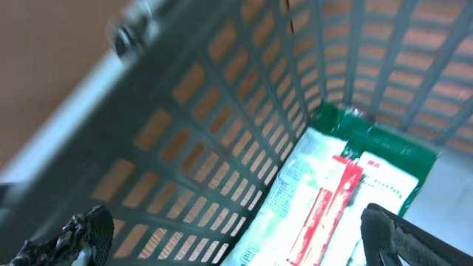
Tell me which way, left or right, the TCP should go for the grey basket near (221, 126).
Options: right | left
left
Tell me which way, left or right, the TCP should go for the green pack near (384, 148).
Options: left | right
right
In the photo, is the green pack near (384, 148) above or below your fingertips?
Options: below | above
above
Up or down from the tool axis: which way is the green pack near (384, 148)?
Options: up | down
down
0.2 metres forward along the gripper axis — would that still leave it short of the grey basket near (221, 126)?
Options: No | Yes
No
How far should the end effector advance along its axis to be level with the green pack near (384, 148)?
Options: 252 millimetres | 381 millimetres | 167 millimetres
167 millimetres
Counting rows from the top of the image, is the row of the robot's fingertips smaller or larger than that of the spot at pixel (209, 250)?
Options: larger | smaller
smaller
